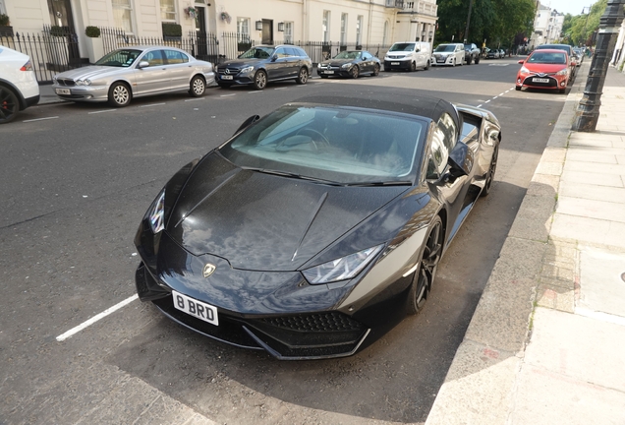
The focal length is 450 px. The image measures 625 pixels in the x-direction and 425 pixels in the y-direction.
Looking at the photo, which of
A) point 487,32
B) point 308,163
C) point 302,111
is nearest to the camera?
point 308,163

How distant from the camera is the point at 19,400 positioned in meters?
2.30

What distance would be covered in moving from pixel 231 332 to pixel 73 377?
0.91 meters

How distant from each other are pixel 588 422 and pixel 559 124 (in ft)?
34.3

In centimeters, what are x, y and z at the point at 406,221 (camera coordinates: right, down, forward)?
(58, 6, 278)

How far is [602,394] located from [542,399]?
350 mm

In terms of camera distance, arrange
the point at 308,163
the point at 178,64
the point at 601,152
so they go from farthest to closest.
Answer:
the point at 178,64, the point at 601,152, the point at 308,163

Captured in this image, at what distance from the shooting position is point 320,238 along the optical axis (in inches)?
102

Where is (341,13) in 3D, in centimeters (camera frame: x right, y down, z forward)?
(214, -1466, 3341)

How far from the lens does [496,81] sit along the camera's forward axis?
23.8m

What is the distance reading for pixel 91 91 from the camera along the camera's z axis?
10.9m

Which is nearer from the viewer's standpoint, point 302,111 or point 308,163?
point 308,163

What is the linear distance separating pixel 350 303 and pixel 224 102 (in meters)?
11.4

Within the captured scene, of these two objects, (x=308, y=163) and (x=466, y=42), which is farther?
(x=466, y=42)

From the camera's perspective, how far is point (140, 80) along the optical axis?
1212 cm

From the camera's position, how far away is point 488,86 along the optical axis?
68.6ft

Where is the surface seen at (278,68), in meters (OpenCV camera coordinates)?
(-1.28, -5.44, 17.14)

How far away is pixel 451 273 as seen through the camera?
388 cm

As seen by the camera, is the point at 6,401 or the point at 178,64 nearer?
the point at 6,401

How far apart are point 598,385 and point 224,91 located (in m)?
14.8

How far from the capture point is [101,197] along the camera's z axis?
16.9 ft

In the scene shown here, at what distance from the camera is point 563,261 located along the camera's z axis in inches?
157

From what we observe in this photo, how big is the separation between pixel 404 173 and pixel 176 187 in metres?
1.63
